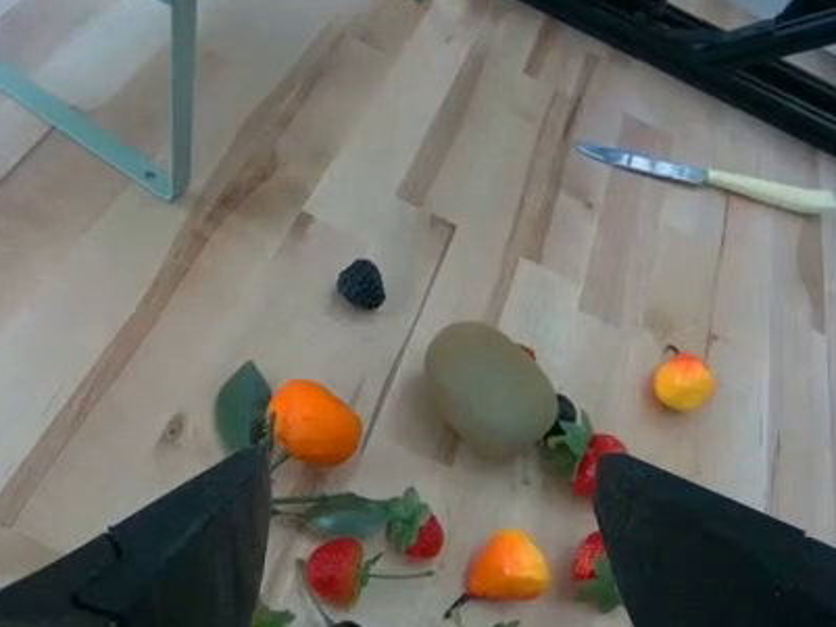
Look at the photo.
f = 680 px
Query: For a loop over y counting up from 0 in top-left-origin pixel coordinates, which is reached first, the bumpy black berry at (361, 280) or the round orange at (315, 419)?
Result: The bumpy black berry.
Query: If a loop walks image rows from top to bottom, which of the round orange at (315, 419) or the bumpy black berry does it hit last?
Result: The round orange.
